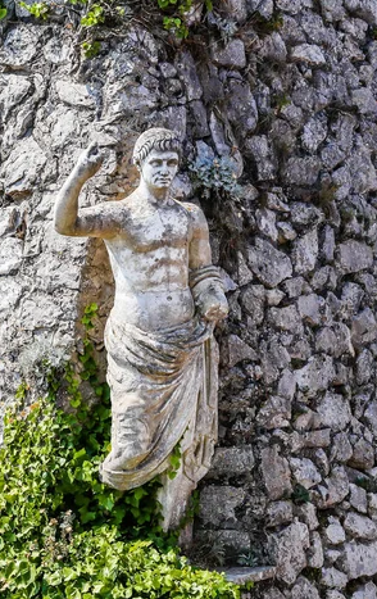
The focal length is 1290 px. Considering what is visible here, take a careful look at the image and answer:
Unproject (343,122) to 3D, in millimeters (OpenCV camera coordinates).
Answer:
(867, -992, 7257)

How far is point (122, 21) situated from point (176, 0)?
300 millimetres

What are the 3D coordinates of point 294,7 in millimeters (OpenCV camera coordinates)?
(580, -1603, 7083)

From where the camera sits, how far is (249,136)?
21.9 ft

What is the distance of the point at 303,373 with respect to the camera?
6672mm

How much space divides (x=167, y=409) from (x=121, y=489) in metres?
0.43

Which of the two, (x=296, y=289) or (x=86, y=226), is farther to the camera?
(x=296, y=289)

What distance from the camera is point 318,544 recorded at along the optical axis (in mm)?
6518

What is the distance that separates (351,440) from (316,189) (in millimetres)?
1356

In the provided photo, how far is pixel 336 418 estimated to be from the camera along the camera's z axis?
6.81m

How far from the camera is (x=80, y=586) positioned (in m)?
5.57

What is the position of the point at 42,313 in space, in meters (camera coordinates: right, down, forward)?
(-0.68, 0.07, 6.06)

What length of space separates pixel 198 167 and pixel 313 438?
4.99ft

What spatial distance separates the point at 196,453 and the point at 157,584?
0.68m

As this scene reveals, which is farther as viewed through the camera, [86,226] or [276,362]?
[276,362]

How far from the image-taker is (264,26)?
22.5 ft

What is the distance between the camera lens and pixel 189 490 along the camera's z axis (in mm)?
6007

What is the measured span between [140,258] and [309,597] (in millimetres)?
1968

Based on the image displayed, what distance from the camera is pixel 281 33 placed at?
697 centimetres

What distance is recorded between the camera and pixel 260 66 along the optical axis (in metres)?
6.83
